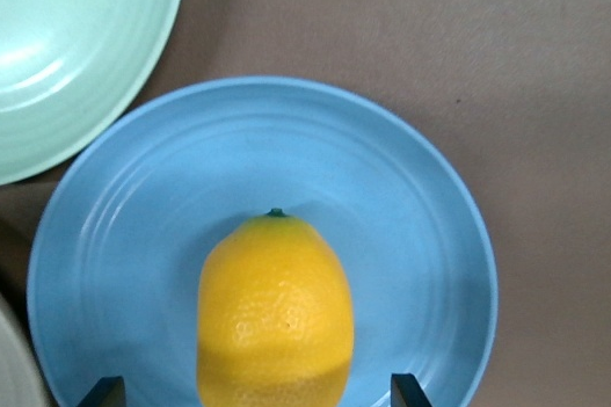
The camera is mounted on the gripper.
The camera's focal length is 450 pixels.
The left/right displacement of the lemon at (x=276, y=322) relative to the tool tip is 0.3 inches right.
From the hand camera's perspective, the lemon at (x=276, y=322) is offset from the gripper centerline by 1.0 inches up.
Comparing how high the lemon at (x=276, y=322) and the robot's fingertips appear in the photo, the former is higher.
